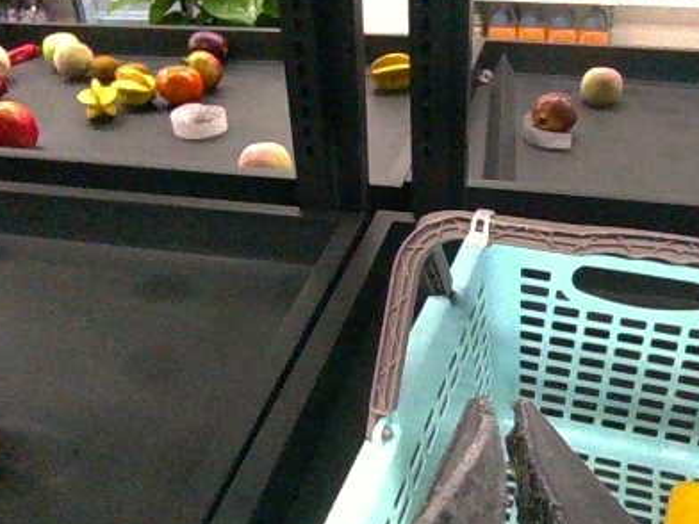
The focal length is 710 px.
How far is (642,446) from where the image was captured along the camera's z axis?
1.992 feet

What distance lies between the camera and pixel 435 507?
76 millimetres

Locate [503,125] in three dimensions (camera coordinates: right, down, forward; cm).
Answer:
(28.2, -24.9, 127.8)

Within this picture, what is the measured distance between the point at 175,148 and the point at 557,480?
127.3cm

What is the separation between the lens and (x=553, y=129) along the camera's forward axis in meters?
1.24

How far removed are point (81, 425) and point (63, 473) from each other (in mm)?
61

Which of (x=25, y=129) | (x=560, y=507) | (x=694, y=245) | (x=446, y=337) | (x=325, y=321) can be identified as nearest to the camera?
(x=560, y=507)

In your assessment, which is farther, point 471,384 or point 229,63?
point 229,63

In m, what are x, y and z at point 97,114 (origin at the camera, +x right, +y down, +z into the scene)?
(-0.477, -0.281, 1.417)

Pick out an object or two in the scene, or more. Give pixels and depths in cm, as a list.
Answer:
- basket (571,369): 60.6 cm

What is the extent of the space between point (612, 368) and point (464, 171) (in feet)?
1.15

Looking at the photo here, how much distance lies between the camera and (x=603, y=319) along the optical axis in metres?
0.58

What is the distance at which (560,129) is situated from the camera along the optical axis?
1247 mm

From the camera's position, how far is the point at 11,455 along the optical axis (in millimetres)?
665

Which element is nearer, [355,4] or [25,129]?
[355,4]

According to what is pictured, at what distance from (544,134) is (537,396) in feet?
2.29

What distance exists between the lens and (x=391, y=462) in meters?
0.39

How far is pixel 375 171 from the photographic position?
44.94 inches
